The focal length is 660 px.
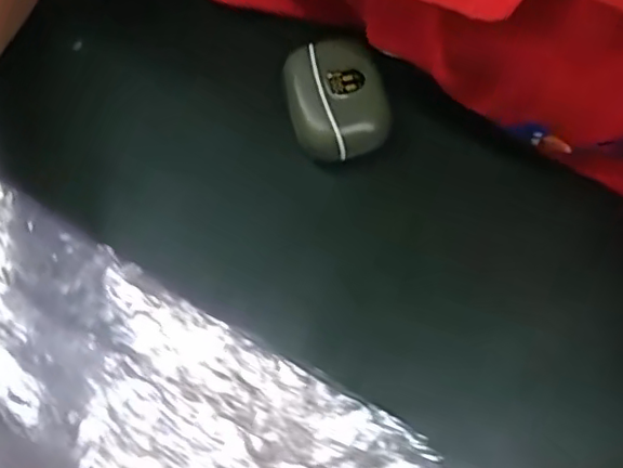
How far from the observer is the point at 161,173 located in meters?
0.362

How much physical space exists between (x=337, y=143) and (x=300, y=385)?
0.359 ft

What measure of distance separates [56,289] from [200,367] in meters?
0.080

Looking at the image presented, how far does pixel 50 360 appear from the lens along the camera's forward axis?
0.292m

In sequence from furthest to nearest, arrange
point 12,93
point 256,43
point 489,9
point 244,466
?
point 256,43
point 12,93
point 244,466
point 489,9

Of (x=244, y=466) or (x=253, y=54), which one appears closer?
(x=244, y=466)

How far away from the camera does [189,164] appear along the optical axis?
1.202ft

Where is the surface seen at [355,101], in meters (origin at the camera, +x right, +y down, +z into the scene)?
(0.020, -0.061, 0.305)

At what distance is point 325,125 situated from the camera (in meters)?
0.303

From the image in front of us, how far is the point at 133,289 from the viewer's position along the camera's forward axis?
0.994 feet

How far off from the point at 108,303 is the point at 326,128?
0.418 ft

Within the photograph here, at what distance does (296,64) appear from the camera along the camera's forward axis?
312 millimetres

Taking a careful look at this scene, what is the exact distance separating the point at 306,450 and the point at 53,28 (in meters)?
0.247

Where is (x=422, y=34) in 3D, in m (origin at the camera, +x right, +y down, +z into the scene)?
(0.045, -0.081, 0.266)

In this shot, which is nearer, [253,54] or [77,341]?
[77,341]

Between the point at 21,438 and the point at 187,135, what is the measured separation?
174 millimetres

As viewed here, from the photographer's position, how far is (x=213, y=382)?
284 millimetres

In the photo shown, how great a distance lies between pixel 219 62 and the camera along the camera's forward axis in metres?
0.368

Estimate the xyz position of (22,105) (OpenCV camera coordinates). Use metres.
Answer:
(-0.148, -0.066, 0.337)

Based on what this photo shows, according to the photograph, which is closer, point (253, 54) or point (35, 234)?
point (35, 234)

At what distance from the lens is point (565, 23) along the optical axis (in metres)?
0.219

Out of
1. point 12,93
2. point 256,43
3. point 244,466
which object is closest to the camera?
point 244,466

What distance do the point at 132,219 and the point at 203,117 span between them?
6.9cm
